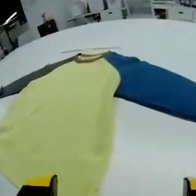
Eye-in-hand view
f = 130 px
Which one is less deep in the scene, the blue sleeve @ <172, 94> or the spot at pixel <100, 78>?
blue sleeve @ <172, 94>
Which one is less deep in the scene, the spot at pixel <38, 62> or the spot at pixel <60, 17>?
spot at pixel <38, 62>
Which one is less deep in the scene, the spot at pixel <119, 65> or the spot at pixel <113, 45>?
spot at pixel <119, 65>
Which one is less deep in the scene, the spot at pixel <74, 164> or the spot at pixel <134, 7>?
spot at pixel <74, 164>
